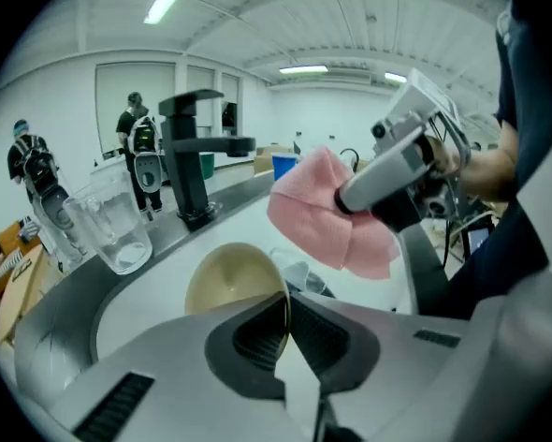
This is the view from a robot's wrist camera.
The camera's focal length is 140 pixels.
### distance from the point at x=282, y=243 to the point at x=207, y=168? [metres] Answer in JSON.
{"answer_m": 3.179}

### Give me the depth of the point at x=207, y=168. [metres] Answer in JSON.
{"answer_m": 2.843}

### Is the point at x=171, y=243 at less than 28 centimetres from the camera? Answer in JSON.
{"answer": true}

